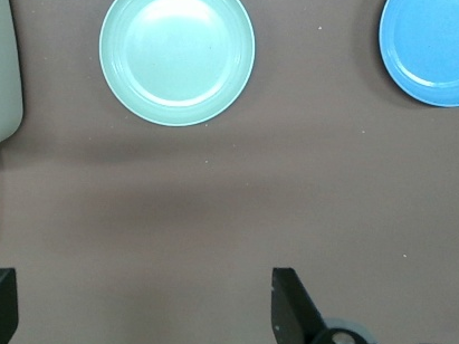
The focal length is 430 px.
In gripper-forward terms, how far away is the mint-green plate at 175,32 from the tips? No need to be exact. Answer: Estimated 42 cm.
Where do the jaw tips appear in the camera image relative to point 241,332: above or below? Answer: In the camera image, the jaw tips are above point 241,332.
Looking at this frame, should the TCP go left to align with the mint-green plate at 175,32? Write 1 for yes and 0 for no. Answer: 0
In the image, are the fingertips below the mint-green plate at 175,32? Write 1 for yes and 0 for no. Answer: 1.
